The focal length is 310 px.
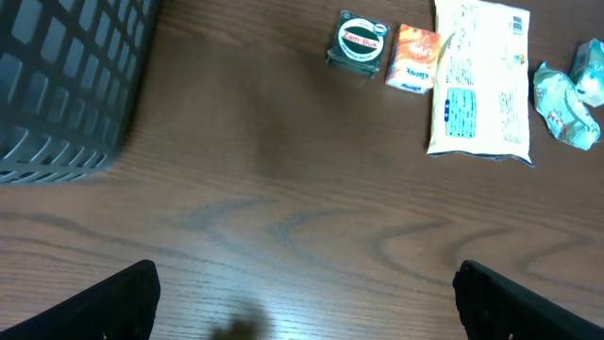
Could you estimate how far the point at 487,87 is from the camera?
363 millimetres

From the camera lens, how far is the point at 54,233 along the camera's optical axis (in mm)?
320

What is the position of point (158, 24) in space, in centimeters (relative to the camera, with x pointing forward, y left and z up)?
(36.2, 17.5, 17.5)

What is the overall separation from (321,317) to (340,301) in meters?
0.027

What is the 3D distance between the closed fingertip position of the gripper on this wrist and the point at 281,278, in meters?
0.261

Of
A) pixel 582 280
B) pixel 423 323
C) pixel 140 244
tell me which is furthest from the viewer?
pixel 582 280

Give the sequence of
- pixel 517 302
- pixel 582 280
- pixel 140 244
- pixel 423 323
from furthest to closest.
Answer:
pixel 582 280, pixel 423 323, pixel 140 244, pixel 517 302

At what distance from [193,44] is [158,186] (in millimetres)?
172

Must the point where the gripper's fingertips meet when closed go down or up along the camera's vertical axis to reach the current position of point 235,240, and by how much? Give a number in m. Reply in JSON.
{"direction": "down", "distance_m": 0.044}

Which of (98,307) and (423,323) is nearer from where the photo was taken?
(98,307)

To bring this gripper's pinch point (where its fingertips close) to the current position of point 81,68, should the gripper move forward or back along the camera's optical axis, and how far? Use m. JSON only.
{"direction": "forward", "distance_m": 0.123}

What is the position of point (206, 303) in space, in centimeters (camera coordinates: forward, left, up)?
(32.8, 10.6, -14.3)

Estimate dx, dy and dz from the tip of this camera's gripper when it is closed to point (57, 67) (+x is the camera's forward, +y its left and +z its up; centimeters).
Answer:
(9.9, 15.7, 10.0)

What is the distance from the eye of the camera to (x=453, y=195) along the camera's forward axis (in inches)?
14.82

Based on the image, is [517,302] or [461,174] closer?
[517,302]

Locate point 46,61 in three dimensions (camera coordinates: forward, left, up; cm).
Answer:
(18.4, 15.6, 6.6)

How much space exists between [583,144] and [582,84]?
0.264 ft

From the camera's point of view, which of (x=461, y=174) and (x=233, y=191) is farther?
(x=461, y=174)

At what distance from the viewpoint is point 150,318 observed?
0.308 feet

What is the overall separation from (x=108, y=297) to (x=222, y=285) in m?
0.277

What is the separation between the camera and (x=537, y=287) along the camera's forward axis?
37.3 centimetres

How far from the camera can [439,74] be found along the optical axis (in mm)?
366

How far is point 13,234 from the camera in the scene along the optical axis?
1.037 ft

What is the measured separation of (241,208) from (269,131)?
94mm

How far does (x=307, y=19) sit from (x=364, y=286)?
33.2cm

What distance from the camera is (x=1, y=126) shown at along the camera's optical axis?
0.533ft

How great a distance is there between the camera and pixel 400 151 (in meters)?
0.376
